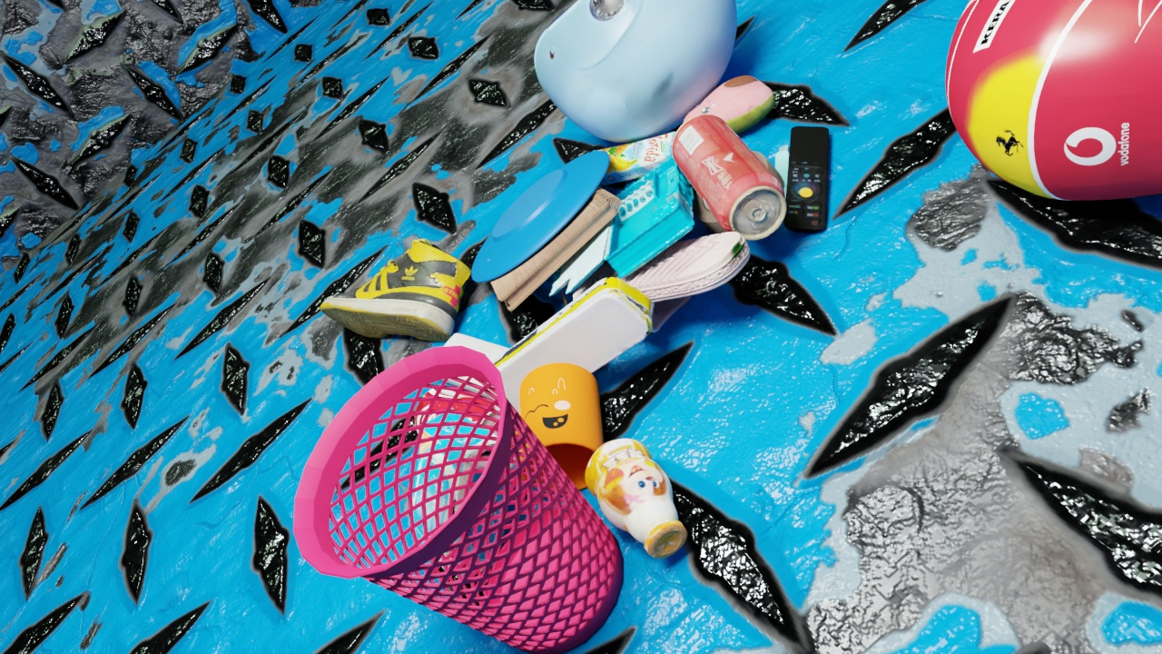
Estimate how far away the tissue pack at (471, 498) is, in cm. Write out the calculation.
Edges: (511, 407), (406, 570)
True size across the view ≈ 18.1 cm
Apparent size = sqrt((511 - 406)^2 + (570 - 407)^2) = 194 px
Focal length ≈ 830 px
Distance = focal length * true size / apparent size = 830 * 18.1 / 194 = 77.4 cm
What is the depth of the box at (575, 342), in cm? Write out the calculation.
Edges: (504, 388), (646, 296)
True size across the view ≈ 16.6 cm
Apparent size = sqrt((646 - 504)^2 + (388 - 296)^2) = 169 px
Distance = focal length * true size / apparent size = 830 * 16.6 / 169 = 81.5 cm
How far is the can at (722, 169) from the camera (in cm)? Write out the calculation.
Edges: (682, 124), (776, 230)
True size across the view ≈ 14.1 cm
Apparent size = sqrt((776 - 682)^2 + (230 - 124)^2) = 142 px
Distance = focal length * true size / apparent size = 830 * 14.1 / 142 = 82.4 cm
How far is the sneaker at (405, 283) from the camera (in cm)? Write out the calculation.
Edges: (320, 306), (459, 306)
True size across the view ≈ 18.3 cm
Apparent size = 459 - 320 = 139 px
Distance = focal length * true size / apparent size = 830 * 18.3 / 139 = 109.3 cm
